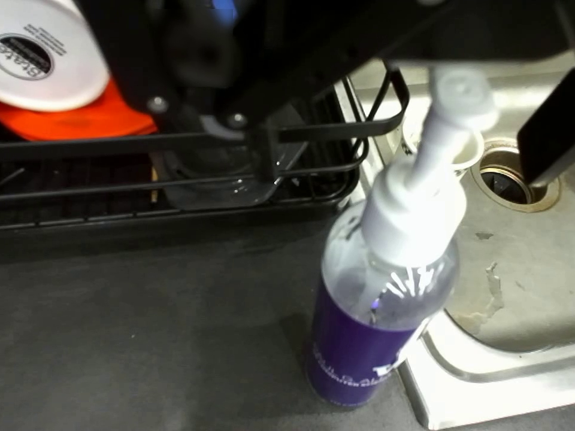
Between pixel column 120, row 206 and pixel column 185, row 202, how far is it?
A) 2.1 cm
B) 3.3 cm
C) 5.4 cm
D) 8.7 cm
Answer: C) 5.4 cm
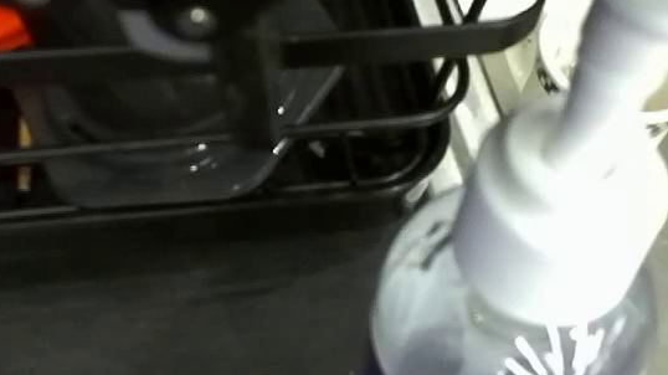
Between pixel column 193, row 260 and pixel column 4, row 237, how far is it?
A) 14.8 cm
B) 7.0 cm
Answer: B) 7.0 cm
